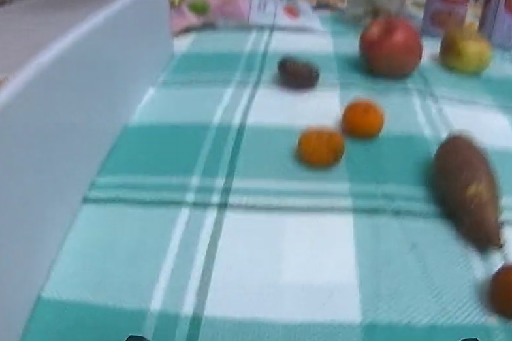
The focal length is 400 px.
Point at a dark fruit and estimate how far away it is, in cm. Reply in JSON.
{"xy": [298, 72], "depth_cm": 35.0}
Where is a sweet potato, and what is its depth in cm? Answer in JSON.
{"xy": [467, 186], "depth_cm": 22.5}
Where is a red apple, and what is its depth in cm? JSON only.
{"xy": [391, 46], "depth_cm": 35.8}
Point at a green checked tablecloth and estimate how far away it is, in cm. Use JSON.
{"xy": [280, 296], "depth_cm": 19.9}
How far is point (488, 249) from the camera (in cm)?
22.6
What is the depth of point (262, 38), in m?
0.473
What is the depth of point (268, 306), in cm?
19.5
